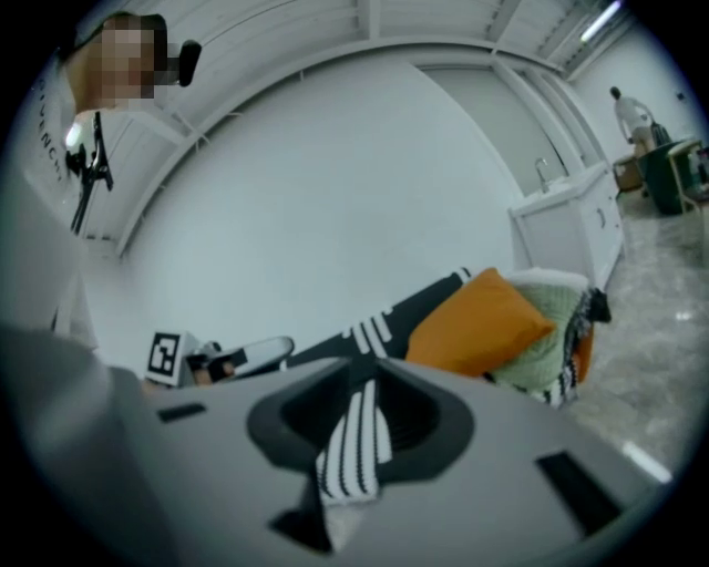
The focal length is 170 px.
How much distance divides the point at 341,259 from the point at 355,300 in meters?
0.243

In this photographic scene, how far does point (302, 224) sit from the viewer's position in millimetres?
931

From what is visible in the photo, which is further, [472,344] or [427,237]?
[427,237]

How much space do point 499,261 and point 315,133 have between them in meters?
1.481

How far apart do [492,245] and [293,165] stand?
4.505 ft

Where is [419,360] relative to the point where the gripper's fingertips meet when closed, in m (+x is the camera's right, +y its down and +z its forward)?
(0.209, 0.224, 0.401)

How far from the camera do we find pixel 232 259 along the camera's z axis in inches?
38.12

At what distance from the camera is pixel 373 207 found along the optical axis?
90.6 centimetres

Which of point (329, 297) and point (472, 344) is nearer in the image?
point (472, 344)

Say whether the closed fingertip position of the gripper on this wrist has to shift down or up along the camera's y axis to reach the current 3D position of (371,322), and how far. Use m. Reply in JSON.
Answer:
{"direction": "down", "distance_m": 0.189}

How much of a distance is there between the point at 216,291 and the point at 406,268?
130.3cm

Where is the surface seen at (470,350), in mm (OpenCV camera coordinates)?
(285, 186, 361)

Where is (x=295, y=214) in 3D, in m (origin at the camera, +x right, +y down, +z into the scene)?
(-0.385, -0.384, 0.931)

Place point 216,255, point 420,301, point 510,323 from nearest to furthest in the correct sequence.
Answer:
point 510,323 → point 420,301 → point 216,255

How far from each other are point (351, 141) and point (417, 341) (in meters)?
1.192

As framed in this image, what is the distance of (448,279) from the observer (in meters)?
0.871

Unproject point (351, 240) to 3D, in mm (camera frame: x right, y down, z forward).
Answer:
(-41, -209, 921)

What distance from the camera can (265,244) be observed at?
95.0 cm

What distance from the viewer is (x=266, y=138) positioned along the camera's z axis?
0.918 m

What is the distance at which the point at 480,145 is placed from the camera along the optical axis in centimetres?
84.1

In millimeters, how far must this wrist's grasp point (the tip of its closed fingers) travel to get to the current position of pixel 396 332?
790

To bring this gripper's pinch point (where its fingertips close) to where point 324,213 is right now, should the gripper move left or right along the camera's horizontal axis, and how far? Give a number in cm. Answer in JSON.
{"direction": "left", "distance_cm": 19.7}

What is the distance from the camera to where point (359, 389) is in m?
0.767

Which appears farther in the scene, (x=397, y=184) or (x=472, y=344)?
(x=397, y=184)

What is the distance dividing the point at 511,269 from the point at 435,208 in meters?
0.658

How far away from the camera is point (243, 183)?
0.942 metres

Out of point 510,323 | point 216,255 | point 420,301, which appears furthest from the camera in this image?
point 216,255
